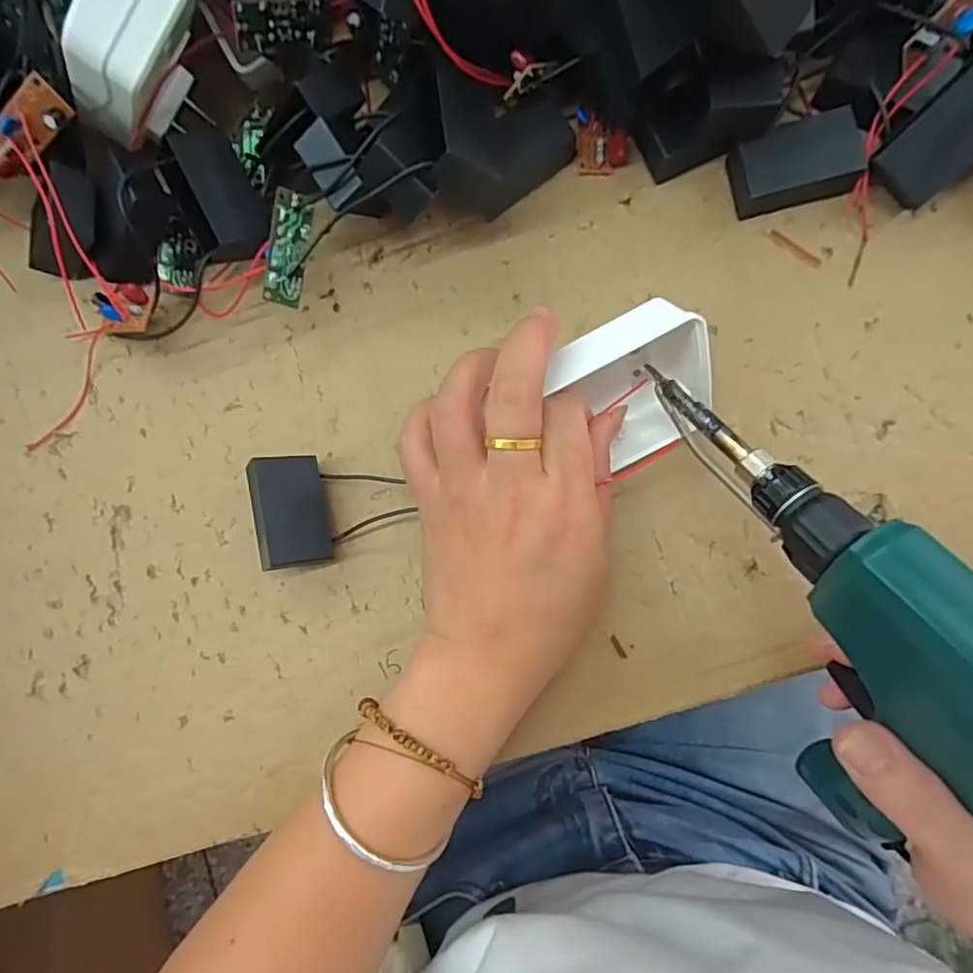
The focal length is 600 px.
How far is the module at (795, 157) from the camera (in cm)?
26.2
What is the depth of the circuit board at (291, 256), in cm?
25.6
